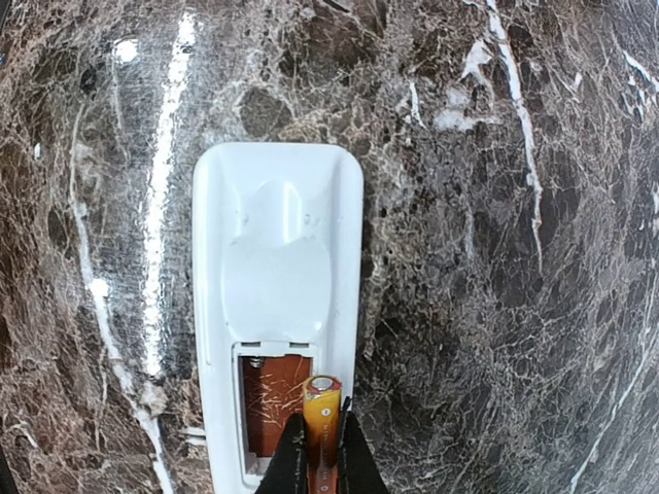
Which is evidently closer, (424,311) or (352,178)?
(352,178)

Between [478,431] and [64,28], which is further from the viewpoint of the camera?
[478,431]

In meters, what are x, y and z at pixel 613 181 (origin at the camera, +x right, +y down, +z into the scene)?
(0.136, -0.031, 0.123)

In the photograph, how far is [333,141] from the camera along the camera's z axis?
11.0 centimetres

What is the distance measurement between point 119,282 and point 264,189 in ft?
0.21

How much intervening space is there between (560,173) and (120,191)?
166mm

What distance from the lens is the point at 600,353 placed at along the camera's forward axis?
0.435 ft

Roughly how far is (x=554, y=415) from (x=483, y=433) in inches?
1.71

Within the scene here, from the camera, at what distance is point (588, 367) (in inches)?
5.23

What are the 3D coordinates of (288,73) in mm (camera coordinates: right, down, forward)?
(-10, -57, 106)

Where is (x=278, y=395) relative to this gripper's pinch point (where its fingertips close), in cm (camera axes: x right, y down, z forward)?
(-1.3, -0.7, 0.8)

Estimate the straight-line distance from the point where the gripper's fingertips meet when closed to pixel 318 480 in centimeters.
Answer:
1.6

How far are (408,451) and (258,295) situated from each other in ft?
0.31

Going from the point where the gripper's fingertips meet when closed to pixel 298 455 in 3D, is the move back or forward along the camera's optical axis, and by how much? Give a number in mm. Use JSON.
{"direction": "back", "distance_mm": 23}

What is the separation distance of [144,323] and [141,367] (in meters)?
0.02

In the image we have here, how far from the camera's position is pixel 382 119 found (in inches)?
4.35

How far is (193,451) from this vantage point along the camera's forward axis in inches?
4.65

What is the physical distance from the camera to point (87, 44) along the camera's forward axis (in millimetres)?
97

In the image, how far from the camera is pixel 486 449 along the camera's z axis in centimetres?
13.1

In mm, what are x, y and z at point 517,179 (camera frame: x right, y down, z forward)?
(75, -26, 118)

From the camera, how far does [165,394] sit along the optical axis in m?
0.11

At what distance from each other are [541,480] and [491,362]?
100 millimetres

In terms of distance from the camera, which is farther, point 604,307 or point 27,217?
point 604,307

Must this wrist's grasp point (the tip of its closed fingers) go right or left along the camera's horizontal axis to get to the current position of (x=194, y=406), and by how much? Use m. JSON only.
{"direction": "left", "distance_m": 0.047}

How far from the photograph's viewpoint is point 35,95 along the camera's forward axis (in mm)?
96
